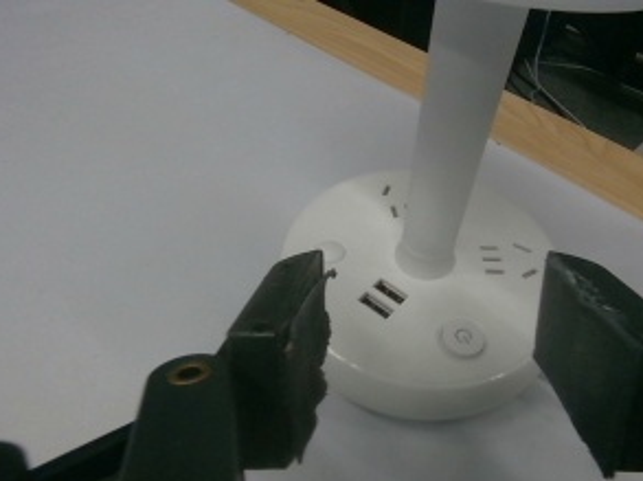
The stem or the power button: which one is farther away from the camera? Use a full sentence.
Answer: Of the stem and the power button, the camera is farther from the power button.
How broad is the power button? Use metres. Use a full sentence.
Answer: To grasp the power button, the gripper must open about 0.015 m.
